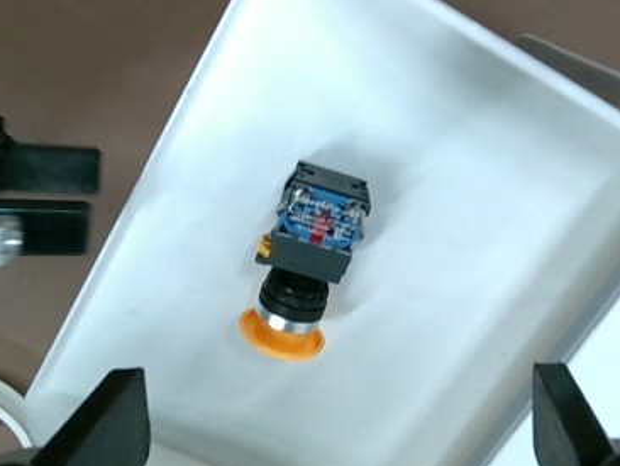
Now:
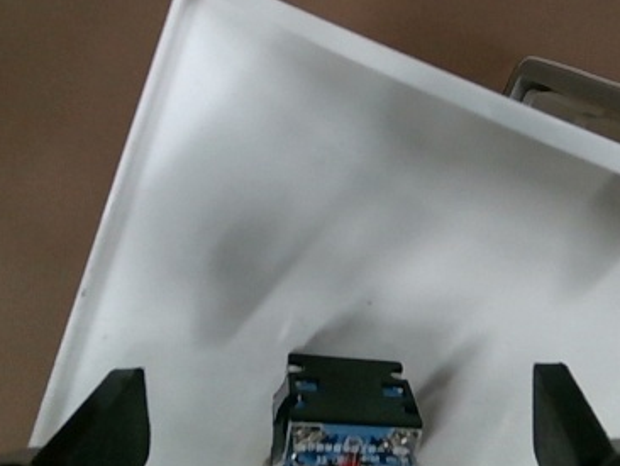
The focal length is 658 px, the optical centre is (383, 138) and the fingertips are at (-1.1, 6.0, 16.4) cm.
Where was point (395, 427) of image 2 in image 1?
[353, 199]
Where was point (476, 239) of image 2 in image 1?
[434, 113]
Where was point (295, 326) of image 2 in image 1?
[306, 143]
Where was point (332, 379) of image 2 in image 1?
[321, 173]
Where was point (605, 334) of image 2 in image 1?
[501, 191]
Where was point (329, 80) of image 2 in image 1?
[367, 1]
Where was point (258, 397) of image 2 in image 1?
[276, 184]
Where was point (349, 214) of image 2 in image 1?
[355, 84]
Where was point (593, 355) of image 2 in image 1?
[491, 203]
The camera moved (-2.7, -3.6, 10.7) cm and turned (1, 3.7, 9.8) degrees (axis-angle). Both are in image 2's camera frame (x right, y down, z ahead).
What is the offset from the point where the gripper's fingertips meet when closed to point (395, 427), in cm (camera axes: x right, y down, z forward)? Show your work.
Same point in image 1: (353, 199)
Lens distortion: small
Corrected for the turn = (353, 199) rotated by (-1, -3.7, -9.8) degrees = (322, 219)
Parallax in y = 219 - 427 = -208 px
Pixels from centre = 219 - 138 = 81 px
Depth = (focal length · move down - pixels from centre · move ahead) / parallax = (658 · (-3.6) - 81 · 10.7) / (-208) = (-2368.8 - 866.7) / (-208) = -3235.5 / (-208) = 15.6 cm
Right of the camera = (x - centre x) · depth / focal length = (395 - 383) · 15.6 / 658 = 0.3 cm
Down from the camera = (y - centre y) · depth / focal length = (427 - 138) · 15.6 / 658 = 6.9 cm
Offset = (right, down, depth) - fingertips = (0.3, 6.9, 15.6) - (-1.1, 6.0, 16.4) = (1.4, 0.9, -0.8) cm
Between the fingers? yes
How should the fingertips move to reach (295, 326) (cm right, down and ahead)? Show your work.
Same point in image 1: (306, 143)
Lens distortion: small
Corrected for the turn = (306, 143) rotated by (-1, -3.7, -9.8) degrees = (266, 171)
Parallax in y = 171 - 326 = -155 px
Pixels from centre = 171 - 138 = 33 px
Depth = (focal length · move down - pixels from centre · move ahead) / parallax = (658 · (-3.6) - 33 · 10.7) / (-155) = (-2368.8 - 353.1) / (-155) = -2721.9 / (-155) = 17.6 cm
Right of the camera = (x - centre x) · depth / focal length = (295 - 383) · 17.6 / 658 = -2.4 cm
Down from the camera = (y - centre y) · depth / focal length = (326 - 138) · 17.6 / 658 = 5.0 cm
Offset = (right, down, depth) - fingertips = (-2.4, 5.0, 17.6) - (-1.1, 6.0, 16.4) = (-1.3, -1.0, 1.2) cm
Between the fingers? maybe
